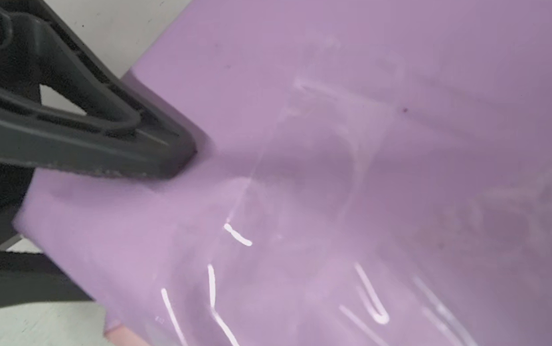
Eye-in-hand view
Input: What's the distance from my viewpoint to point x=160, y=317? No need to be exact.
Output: 7 cm
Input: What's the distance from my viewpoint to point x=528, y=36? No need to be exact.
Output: 9 cm
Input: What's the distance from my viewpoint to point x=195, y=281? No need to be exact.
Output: 8 cm
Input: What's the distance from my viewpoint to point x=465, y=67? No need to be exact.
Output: 8 cm
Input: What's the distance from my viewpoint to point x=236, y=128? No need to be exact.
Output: 9 cm
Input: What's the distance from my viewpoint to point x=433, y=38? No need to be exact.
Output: 9 cm
